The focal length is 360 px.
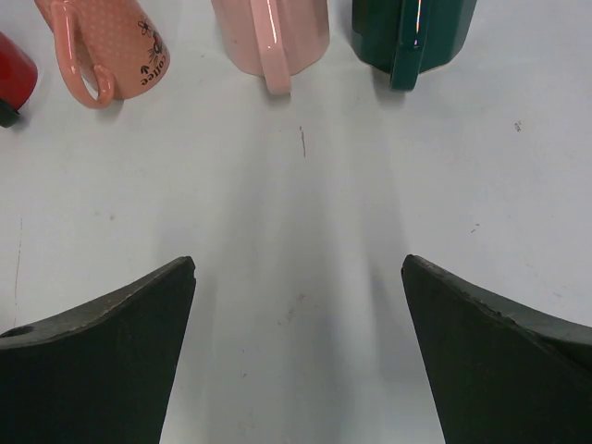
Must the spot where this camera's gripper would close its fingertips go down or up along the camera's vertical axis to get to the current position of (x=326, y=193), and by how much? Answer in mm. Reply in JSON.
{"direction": "up", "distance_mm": 33}

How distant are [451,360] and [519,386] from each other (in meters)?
0.033

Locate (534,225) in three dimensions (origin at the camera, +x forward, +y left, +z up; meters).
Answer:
(0.200, -0.134, -0.004)

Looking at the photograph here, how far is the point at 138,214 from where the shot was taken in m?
0.237

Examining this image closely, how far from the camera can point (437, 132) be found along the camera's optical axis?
0.767ft

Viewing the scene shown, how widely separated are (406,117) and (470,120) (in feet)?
0.134

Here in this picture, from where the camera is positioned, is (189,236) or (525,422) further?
(189,236)

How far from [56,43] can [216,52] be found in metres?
0.111

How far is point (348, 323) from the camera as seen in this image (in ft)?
0.624

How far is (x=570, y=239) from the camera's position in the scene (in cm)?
19.4

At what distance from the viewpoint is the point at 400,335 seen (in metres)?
0.184

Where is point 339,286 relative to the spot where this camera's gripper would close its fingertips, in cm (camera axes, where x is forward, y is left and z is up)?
(5.0, -2.6, -2.0)

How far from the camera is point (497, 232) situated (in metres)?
0.201

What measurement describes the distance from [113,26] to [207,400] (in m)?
0.243

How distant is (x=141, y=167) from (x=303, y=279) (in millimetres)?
141

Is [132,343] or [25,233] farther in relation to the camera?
[25,233]

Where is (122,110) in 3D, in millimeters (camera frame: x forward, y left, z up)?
(280, 134, 84)

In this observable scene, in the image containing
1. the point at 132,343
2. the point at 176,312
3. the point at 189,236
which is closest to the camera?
the point at 132,343

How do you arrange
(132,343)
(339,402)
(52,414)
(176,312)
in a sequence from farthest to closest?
1. (339,402)
2. (176,312)
3. (132,343)
4. (52,414)

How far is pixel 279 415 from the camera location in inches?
6.91

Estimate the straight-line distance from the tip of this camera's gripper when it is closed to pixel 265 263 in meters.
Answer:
0.064

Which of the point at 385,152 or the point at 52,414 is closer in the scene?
the point at 52,414

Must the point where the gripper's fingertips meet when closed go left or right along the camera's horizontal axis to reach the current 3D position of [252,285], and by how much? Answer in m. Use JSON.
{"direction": "left", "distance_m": 0.024}

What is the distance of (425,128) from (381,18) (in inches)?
2.93

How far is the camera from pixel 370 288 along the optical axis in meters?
0.197

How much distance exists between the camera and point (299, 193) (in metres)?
0.228

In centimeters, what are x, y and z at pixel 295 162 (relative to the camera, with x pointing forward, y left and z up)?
(23.9, 0.0, 3.7)
